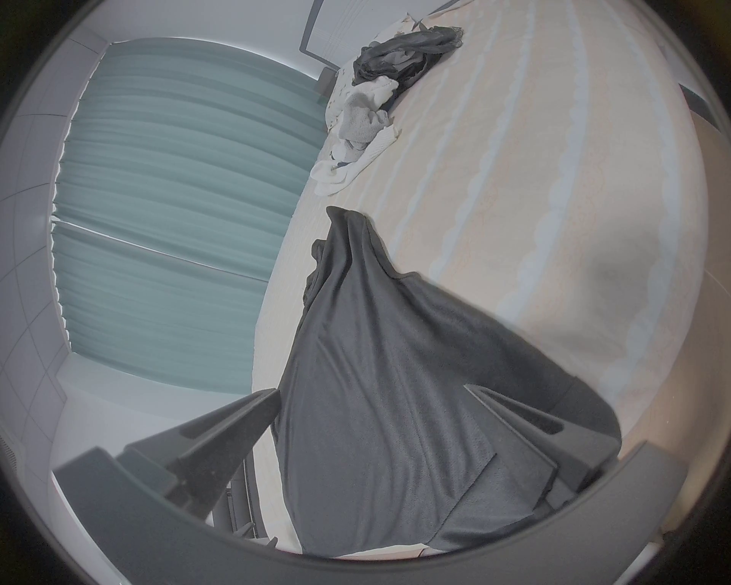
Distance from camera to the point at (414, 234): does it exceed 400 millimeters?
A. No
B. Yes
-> A
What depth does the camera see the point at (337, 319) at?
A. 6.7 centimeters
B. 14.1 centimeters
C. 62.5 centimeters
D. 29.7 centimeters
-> D
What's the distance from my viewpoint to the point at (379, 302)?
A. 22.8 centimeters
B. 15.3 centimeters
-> A
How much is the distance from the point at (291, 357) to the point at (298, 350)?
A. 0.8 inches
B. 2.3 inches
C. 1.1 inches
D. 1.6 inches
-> D
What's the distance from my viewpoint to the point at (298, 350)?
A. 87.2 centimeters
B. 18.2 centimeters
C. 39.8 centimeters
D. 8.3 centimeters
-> C
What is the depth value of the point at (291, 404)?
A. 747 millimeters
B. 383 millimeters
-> B
